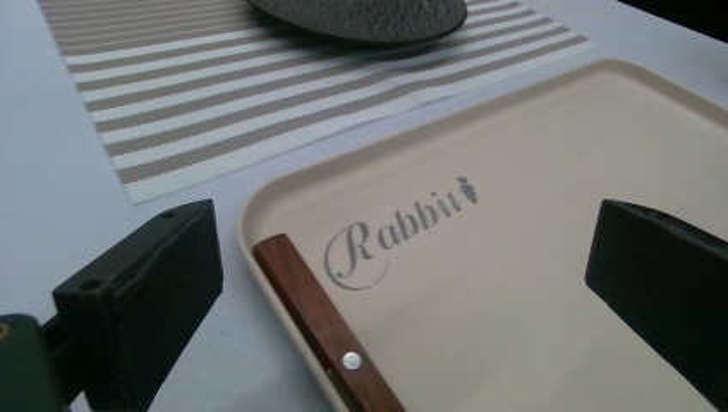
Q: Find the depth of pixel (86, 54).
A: 25.1 centimetres
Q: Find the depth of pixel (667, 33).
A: 44.4 centimetres
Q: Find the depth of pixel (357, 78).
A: 27.9 centimetres
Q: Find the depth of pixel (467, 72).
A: 30.9 centimetres
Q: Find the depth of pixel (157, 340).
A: 6.6 centimetres
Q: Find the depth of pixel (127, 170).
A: 18.8 centimetres
